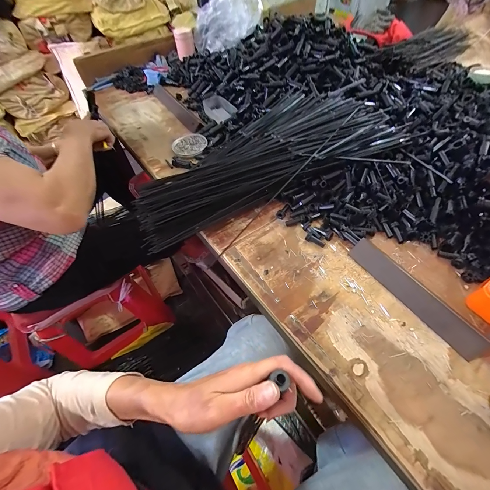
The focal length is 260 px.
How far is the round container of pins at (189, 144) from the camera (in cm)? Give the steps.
Endpoints: (173, 152), (207, 140)
True span: about 9.4 cm
Span in the image = sqrt((207 - 173)^2 + (152 - 140)^2) = 36 px
Depth = focal length * true span / span in the image = 260 * 9.4 / 36 = 67.9 cm
